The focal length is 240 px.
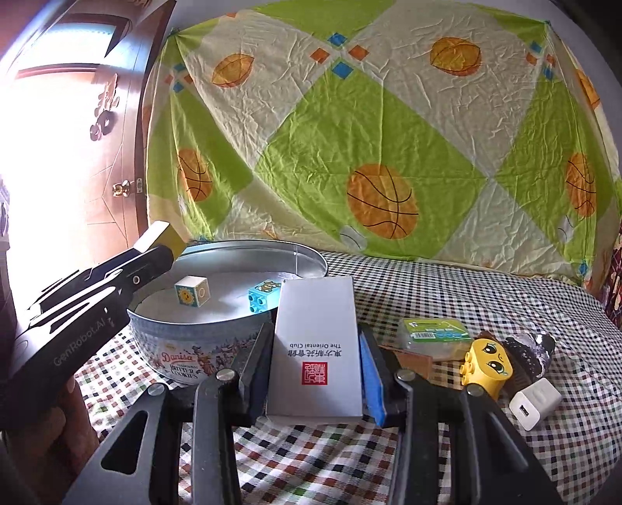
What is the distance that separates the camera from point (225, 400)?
66 mm

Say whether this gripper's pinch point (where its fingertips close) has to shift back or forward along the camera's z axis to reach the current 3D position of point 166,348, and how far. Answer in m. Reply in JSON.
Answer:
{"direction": "forward", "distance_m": 0.029}

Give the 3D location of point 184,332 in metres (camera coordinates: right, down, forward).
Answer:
(-0.095, 0.048, 0.153)

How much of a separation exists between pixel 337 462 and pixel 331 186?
1.585 feet

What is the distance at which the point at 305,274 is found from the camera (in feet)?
1.223

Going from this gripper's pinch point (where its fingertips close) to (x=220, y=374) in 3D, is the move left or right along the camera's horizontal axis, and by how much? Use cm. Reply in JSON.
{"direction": "left", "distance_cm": 3.5}

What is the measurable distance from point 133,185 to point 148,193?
109 mm

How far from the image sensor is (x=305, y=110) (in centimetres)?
44.7

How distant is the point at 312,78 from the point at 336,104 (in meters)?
0.094

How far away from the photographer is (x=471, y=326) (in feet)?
0.854

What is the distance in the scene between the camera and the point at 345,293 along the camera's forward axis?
124 mm

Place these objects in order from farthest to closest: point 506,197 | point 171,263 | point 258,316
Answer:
point 506,197
point 258,316
point 171,263

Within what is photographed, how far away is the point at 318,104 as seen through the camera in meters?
0.435

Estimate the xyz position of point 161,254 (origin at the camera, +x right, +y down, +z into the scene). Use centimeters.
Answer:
(-10.1, -0.9, 13.5)

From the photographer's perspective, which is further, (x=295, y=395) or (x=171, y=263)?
(x=171, y=263)

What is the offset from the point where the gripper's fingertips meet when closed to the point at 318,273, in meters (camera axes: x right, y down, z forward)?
(0.006, -0.028, 0.205)

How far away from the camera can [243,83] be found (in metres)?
0.459

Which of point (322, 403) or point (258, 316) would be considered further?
point (258, 316)

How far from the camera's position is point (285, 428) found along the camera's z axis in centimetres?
14.3

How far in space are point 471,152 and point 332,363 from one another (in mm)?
502

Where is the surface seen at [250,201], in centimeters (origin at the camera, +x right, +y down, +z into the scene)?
(-16.2, -17.1, 58.3)

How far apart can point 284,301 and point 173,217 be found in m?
0.741

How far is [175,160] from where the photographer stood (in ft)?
1.940

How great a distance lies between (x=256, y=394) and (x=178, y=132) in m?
0.762

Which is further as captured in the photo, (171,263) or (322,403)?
(171,263)

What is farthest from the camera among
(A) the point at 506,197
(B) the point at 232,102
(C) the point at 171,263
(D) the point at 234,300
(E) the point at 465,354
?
(B) the point at 232,102

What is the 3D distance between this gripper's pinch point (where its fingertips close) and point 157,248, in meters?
0.116
